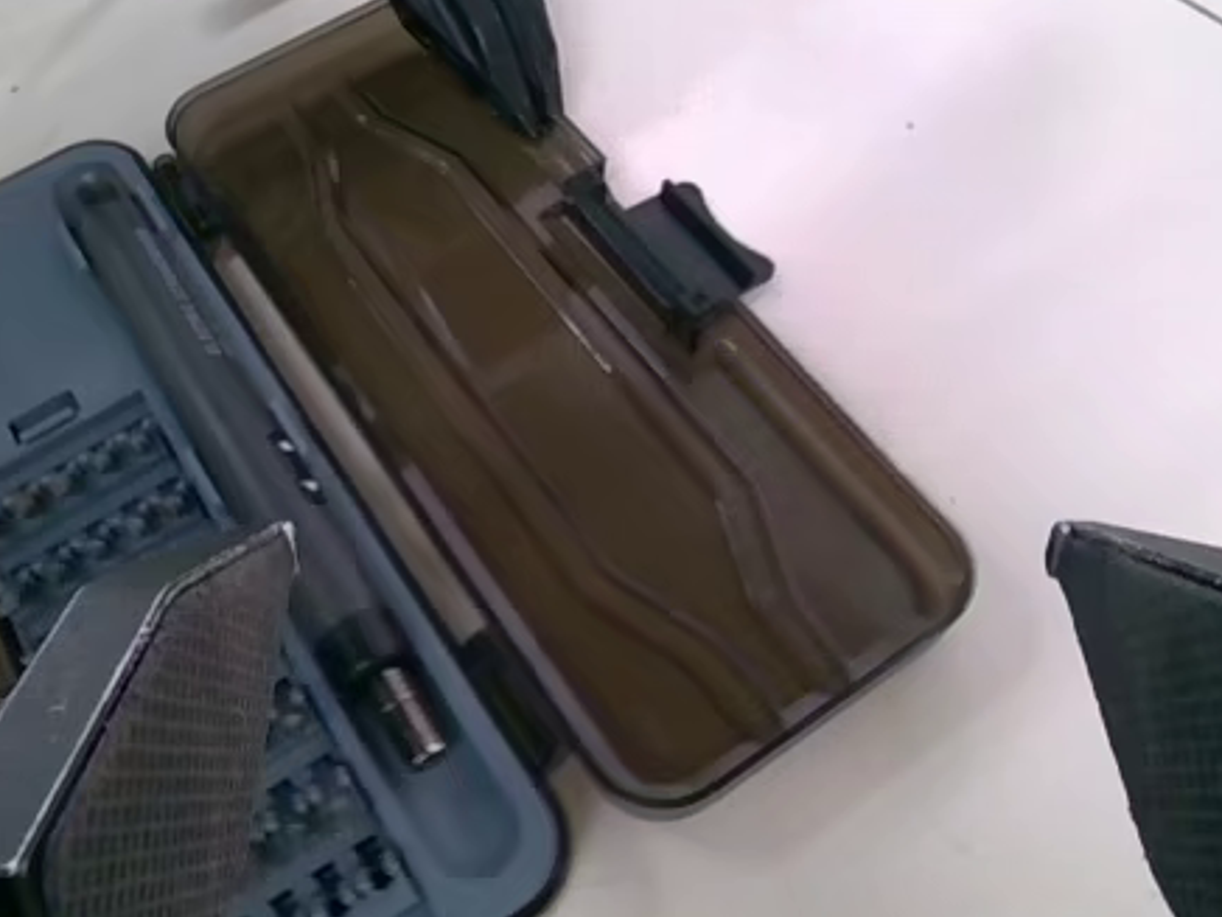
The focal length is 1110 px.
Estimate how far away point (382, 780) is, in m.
0.188
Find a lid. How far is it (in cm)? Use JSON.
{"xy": [693, 545], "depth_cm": 20.9}
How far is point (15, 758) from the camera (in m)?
0.061
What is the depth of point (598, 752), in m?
0.195
